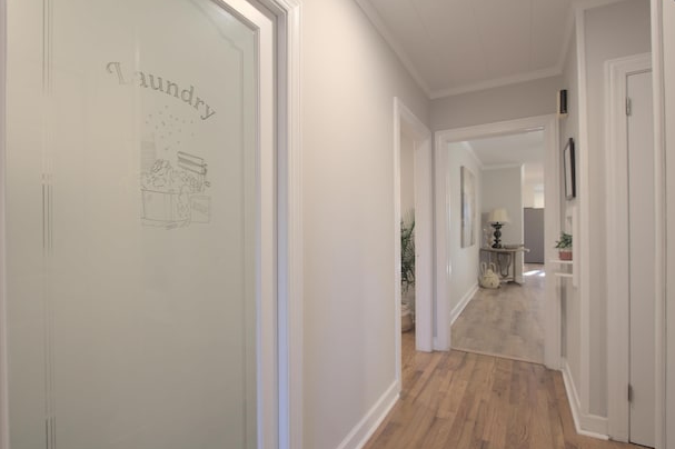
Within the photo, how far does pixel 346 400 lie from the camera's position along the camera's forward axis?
5.56 feet

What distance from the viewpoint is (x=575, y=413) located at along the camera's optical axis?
200 cm

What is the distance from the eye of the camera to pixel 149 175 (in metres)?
0.87

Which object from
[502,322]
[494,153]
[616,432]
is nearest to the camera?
[616,432]

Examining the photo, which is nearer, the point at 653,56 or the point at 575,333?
the point at 653,56

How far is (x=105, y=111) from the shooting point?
2.54ft

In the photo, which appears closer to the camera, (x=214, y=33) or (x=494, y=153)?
(x=214, y=33)

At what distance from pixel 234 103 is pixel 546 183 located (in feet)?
8.57

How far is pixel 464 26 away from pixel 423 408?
8.34 ft

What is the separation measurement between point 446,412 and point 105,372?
2.02 metres

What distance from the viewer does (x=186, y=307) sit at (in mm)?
966

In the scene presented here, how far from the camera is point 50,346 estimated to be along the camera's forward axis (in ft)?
2.27

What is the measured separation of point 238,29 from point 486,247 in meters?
6.93

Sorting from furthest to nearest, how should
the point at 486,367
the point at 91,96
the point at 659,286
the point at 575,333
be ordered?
the point at 486,367 > the point at 575,333 > the point at 91,96 > the point at 659,286

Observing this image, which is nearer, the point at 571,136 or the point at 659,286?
the point at 659,286

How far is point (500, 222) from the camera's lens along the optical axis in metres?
6.88

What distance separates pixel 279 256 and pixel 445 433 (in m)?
1.52

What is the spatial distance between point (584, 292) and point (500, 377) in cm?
111

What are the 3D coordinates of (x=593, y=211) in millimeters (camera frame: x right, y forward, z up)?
(1490, 1871, 74)

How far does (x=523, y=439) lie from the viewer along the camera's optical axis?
1819 millimetres

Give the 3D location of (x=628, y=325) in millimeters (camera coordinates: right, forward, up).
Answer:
(1593, 1749, -550)

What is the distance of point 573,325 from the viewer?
2.20m

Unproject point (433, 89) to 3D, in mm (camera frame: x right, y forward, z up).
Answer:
(908, 3070, 1277)
